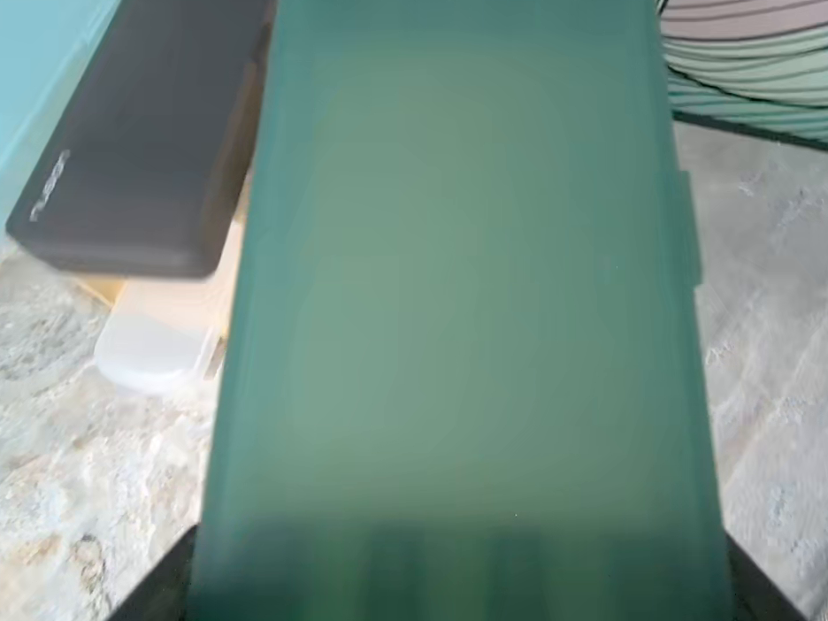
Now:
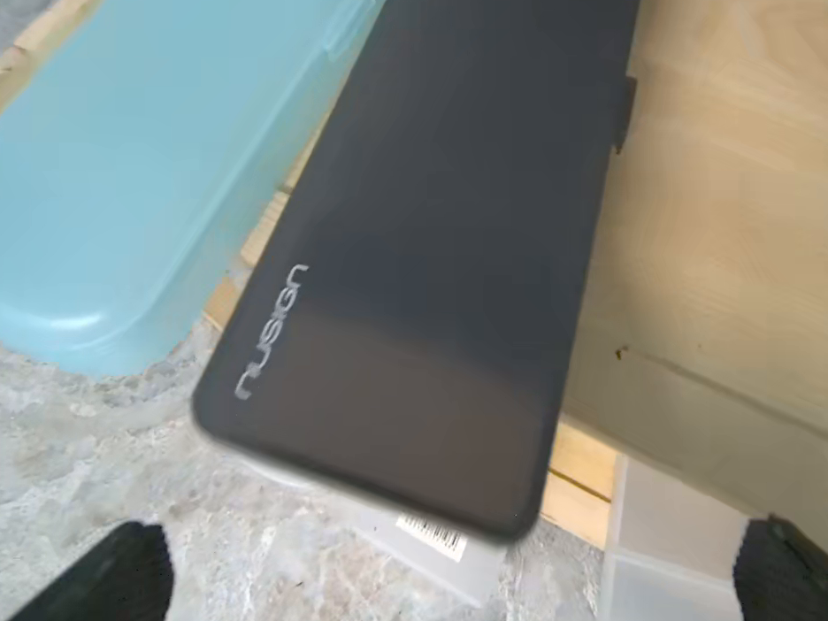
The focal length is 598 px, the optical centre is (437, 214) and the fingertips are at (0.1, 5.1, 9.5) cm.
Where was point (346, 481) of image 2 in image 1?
[96, 250]
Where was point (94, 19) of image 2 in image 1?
out of view
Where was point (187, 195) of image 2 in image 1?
[0, 133]
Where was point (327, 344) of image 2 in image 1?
[83, 189]
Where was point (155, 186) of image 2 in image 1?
out of view
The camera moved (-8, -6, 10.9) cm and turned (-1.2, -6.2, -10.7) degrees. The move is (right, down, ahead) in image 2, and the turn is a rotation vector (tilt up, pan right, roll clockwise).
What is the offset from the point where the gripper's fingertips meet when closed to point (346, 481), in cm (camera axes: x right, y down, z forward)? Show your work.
In image 1: (96, 250)
Lens distortion: small
Without the rotation = (96, 250) rotated by (1.2, 6.2, 10.7) degrees = (177, 181)
Shift in y = 181 - 481 = -300 px
Pixels from centre = 181 - 214 = -33 px
Depth = (focal length * move down - pixels from centre * move ahead) / shift = (598 * (-6) - (-33) * 10.9) / (-300) = (-3588 - (-359.7)) / (-300) = -3228.3 / (-300) = 10.8 cm
Right of the camera ≈ -1.7 cm
Down from the camera ≈ 4.5 cm
From the fingertips = (right, down, depth) - fingertips = (-1.7, 4.5, 10.8) - (0.1, 5.1, 9.5) = (-1.8, -0.6, 1.3) cm
Between the fingers? maybe
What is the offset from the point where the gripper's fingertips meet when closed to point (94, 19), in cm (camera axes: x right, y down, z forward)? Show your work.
In image 1: out of view, so can't triangulate
Estimated depth ≈ 19.1 cm
Right of the camera ≈ -11.0 cm
Down from the camera ≈ -5.9 cm
From the fingertips = (right, down, depth) - fingertips = (-11.0, -5.9, 19.1) - (0.1, 5.1, 9.5) = (-11.1, -11.0, 9.6) cm
Between the fingers? no
